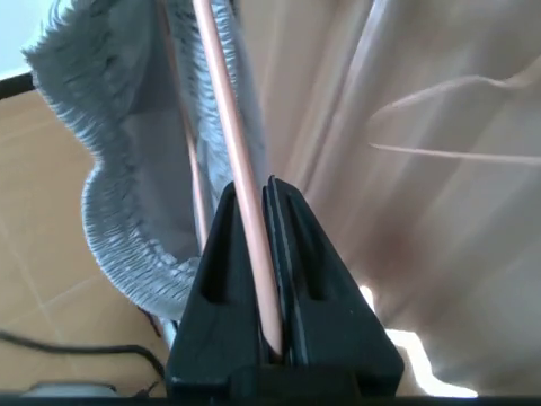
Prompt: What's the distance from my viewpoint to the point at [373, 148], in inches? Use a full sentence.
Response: From the lens, the point at [373, 148] is about 30.0in away.

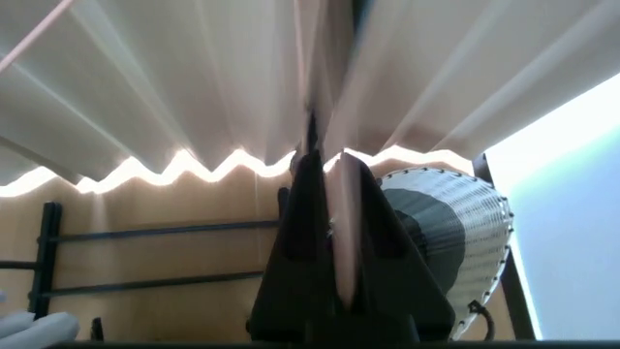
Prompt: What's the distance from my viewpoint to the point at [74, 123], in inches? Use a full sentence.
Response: From the lens, the point at [74, 123] is about 24.8in away.

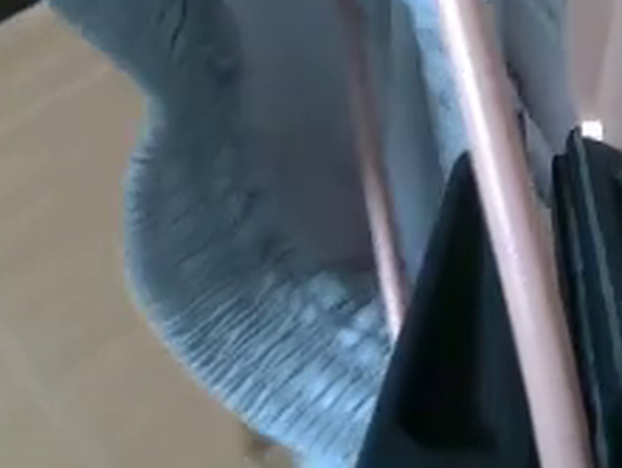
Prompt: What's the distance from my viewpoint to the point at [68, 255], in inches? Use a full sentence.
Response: From the lens, the point at [68, 255] is about 54.0in away.

